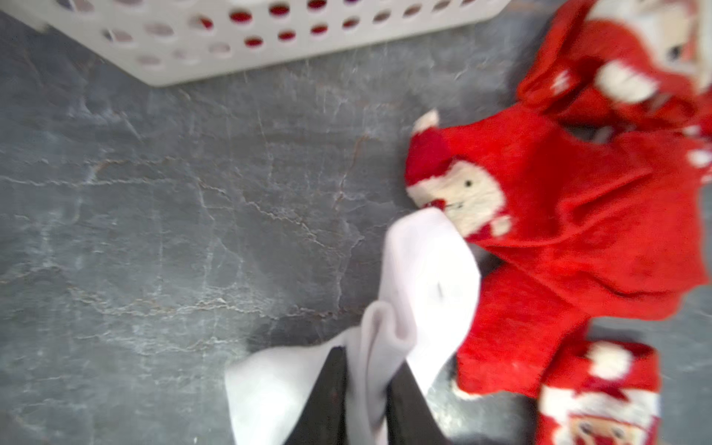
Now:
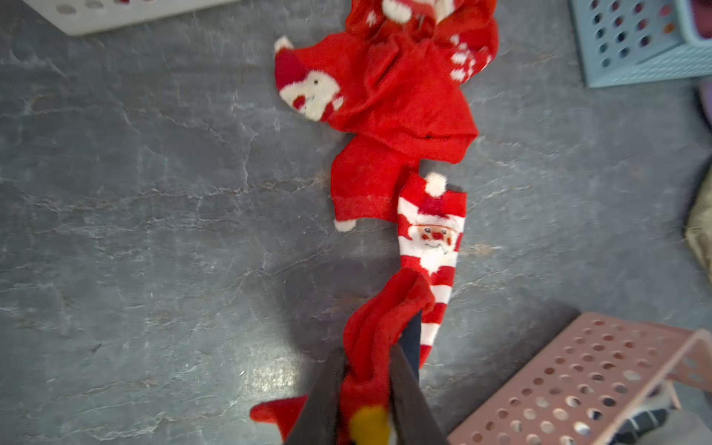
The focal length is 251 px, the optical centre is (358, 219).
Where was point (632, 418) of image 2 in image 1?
out of view
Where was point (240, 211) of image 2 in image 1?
[323, 344]
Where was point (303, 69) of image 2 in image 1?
[449, 157]
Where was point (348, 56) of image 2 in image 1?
[522, 144]
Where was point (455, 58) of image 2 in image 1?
[695, 158]
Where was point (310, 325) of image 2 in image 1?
out of view
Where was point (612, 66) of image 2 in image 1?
out of view
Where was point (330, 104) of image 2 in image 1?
[488, 224]
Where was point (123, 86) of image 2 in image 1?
[204, 155]
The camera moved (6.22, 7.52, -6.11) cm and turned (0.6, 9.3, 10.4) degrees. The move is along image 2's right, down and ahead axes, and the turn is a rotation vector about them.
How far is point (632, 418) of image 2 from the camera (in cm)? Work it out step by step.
Match in image 1: out of view, so can't triangulate
Depth: about 21.1 cm
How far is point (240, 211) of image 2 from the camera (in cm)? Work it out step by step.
Match in image 1: (323, 344)
Lens distortion: small, but non-square pixels can throw off triangulation
Depth: about 19.3 cm
